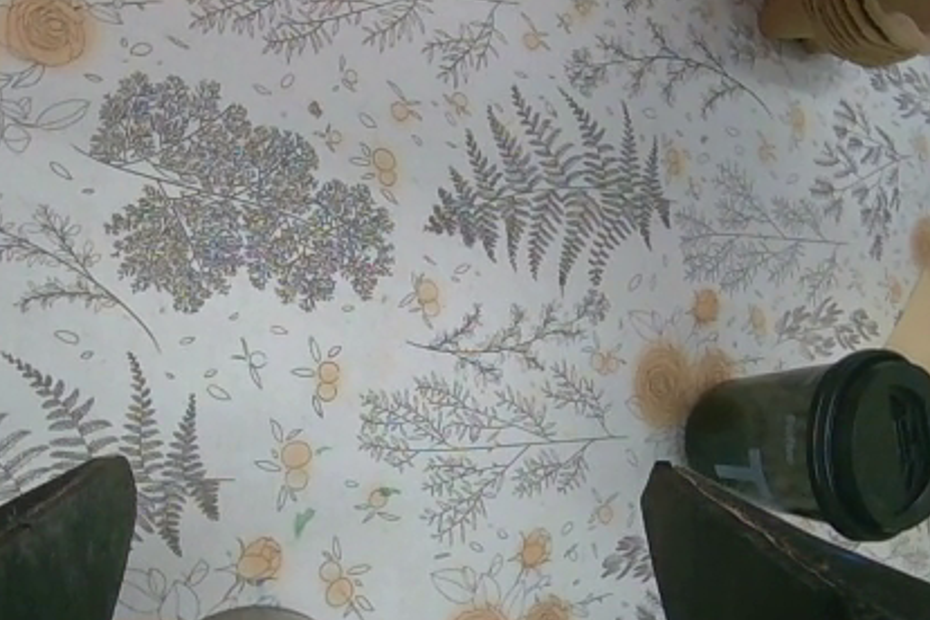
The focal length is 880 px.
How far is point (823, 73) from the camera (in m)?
0.547
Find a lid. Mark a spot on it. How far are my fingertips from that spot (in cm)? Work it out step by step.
Where the fingertips would meet: at (389, 485), depth ≈ 14.9 cm
Lid: at (881, 432), depth ≈ 39.4 cm
Forward = object depth - fingertip depth = 39.4 - 14.9 = 24.5 cm
Right of the fingertips ≈ 22.0 cm
Down from the fingertips ≈ 0.6 cm
Total distance = sqrt(forward^2 + right^2 + down^2) = sqrt(24.5^2 + 22.0^2 + 0.6^2) = 32.9 cm
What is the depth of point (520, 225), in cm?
42.0
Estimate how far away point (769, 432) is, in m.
0.415
